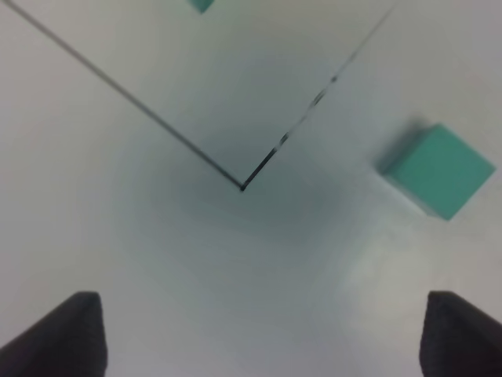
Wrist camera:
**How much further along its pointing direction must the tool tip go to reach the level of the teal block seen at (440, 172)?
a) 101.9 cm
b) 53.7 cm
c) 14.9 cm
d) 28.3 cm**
c)

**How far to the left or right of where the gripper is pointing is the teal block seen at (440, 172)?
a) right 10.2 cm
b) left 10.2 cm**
a)

